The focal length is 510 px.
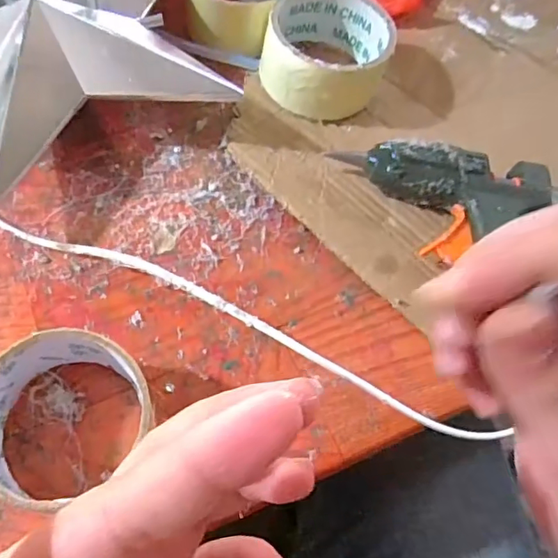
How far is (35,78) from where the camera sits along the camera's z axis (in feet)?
0.960

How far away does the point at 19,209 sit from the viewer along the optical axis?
30.7 cm

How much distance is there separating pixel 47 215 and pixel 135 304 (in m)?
0.085

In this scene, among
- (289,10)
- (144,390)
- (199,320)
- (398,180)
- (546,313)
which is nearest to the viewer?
(546,313)

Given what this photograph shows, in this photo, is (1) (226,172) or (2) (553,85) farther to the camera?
(2) (553,85)

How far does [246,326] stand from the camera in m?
0.295

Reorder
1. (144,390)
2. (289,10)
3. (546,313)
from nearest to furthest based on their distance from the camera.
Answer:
(546,313) < (144,390) < (289,10)

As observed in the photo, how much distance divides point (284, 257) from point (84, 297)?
12.4 centimetres

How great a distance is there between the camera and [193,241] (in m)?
0.316

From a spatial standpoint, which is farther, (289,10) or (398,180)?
(289,10)

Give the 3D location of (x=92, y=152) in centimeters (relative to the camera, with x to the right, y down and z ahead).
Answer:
(-12.7, -8.6, 33.6)

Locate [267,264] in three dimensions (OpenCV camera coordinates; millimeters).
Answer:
(-8, -9, 317)

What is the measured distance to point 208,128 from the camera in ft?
1.167

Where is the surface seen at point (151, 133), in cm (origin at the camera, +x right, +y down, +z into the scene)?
(-8.9, -10.1, 34.8)

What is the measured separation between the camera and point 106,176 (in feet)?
1.075

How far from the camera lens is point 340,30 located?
38.9 centimetres

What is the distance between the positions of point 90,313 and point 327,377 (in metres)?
0.141

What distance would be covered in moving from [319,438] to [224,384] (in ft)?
0.190

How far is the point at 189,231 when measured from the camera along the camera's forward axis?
1.043 feet

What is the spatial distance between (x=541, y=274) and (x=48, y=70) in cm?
29.3

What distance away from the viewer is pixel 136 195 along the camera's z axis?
32.4 centimetres

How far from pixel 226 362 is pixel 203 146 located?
0.500 ft

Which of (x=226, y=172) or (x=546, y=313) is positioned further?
(x=226, y=172)
